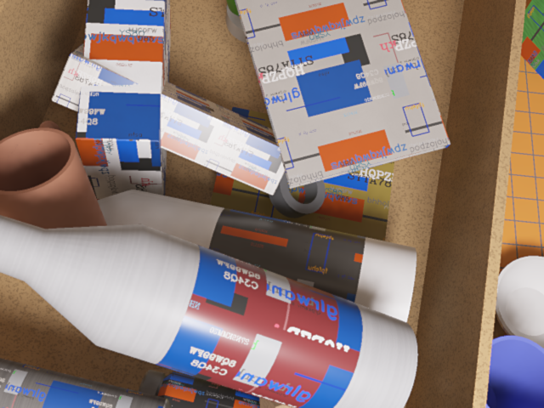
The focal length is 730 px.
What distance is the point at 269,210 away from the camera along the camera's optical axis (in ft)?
2.183

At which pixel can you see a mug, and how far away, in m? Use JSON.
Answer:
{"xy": [37, 166], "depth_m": 0.539}

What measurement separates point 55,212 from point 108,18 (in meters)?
0.173

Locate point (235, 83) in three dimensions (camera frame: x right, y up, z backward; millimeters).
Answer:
(-37, 121, -736)

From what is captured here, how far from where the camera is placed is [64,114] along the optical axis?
2.301 feet

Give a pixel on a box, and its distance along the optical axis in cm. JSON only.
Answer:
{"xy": [125, 110], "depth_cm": 54.5}

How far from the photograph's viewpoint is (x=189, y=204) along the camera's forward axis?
58.3 cm

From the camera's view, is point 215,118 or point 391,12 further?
point 391,12

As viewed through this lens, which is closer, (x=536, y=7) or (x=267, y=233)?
(x=267, y=233)

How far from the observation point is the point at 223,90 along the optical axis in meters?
0.731

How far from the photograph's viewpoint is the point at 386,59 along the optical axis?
599 millimetres

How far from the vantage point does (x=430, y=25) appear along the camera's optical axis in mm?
791

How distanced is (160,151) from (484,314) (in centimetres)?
26.5

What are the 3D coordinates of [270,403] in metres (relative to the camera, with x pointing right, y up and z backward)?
(-0.001, -0.137, -0.503)

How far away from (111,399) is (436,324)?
0.267 meters

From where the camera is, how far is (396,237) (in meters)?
0.688

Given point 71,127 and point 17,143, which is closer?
point 17,143

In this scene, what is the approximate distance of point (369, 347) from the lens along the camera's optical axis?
1.463 ft

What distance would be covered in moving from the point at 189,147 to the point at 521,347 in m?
0.302
